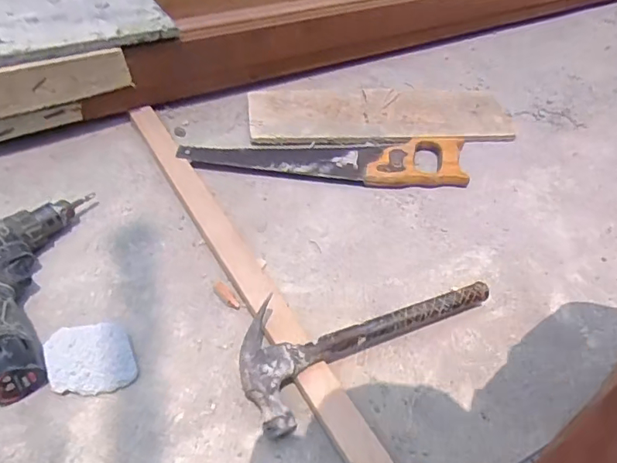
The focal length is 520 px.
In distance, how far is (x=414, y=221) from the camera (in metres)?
0.69

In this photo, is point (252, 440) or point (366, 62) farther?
point (366, 62)

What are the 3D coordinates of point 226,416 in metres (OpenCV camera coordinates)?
(-0.077, 0.175, 0.501)

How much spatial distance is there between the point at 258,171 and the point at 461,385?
39.4cm

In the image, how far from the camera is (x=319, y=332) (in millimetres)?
559

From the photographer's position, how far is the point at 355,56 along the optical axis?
0.99m

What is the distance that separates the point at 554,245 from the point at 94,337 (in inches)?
22.06

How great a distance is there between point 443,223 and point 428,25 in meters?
0.52

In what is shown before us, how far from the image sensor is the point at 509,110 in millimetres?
891

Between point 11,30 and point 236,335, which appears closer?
point 236,335

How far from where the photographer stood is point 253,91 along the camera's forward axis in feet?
2.89

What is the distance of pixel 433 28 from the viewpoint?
103.3 centimetres

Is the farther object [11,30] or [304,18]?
[304,18]

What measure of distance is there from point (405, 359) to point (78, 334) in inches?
13.04

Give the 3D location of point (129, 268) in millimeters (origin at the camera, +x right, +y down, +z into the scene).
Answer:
(-208, 43, 625)

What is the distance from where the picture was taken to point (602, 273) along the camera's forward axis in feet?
2.08

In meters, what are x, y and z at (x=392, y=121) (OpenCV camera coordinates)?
(0.137, -0.179, 0.839)

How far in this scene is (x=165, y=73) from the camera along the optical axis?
2.638ft

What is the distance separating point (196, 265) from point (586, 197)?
55.9 cm

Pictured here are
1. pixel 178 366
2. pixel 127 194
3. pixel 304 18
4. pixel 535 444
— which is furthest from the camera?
pixel 304 18

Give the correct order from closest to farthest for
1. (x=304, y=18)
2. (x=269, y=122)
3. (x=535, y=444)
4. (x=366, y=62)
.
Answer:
(x=535, y=444) < (x=269, y=122) < (x=304, y=18) < (x=366, y=62)

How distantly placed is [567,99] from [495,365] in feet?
1.99

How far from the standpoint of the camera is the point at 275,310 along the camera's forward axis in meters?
0.56
